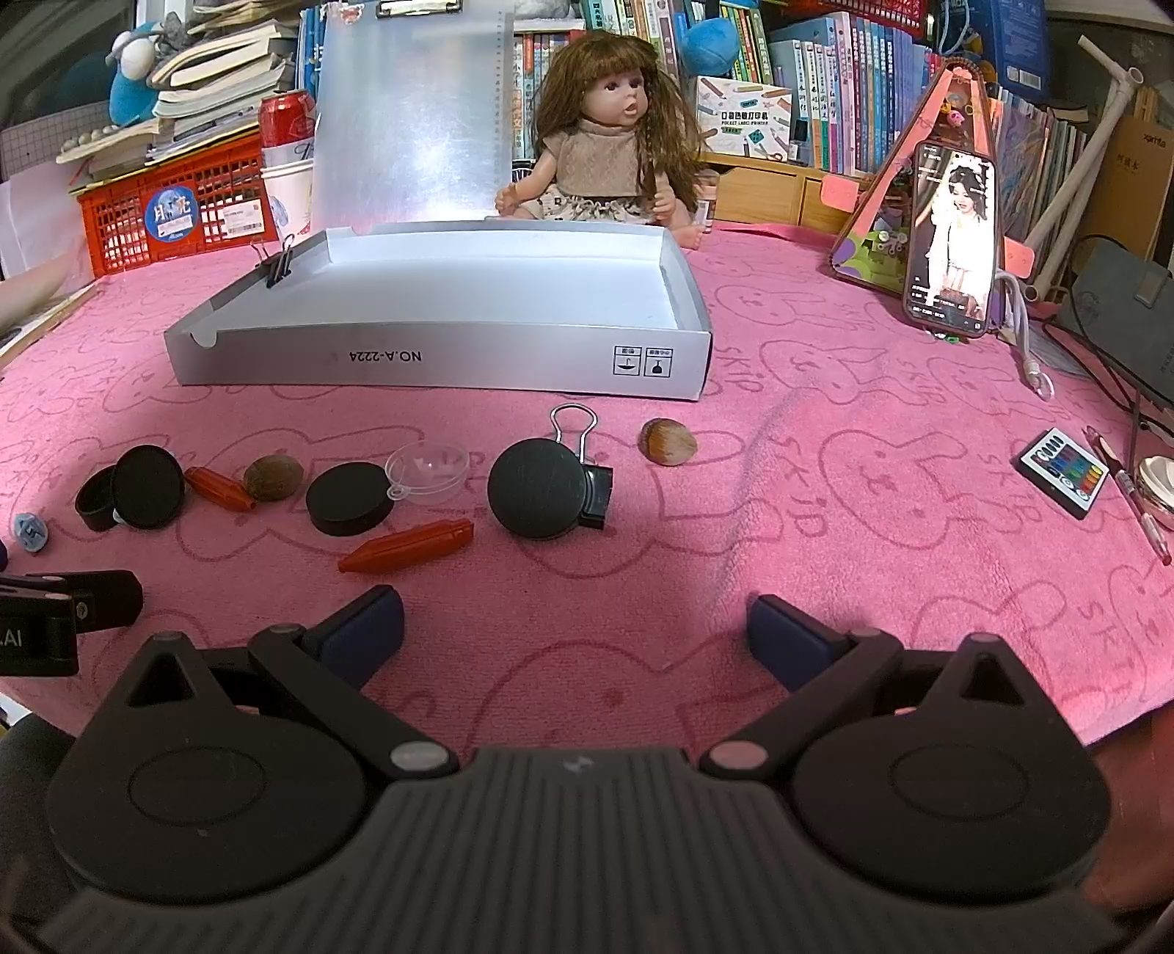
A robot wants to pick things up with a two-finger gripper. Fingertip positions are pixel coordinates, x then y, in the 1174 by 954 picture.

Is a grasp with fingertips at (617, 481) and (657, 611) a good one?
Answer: No

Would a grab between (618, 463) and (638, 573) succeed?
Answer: No

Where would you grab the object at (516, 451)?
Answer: [[433, 518], [669, 506]]

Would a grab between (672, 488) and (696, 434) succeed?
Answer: Yes

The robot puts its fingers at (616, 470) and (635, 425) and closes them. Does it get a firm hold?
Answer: No

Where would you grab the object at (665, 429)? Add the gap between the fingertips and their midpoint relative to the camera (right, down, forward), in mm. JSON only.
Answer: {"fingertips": [[638, 418], [697, 493]], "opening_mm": 54, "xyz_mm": [35, -6, 222]}

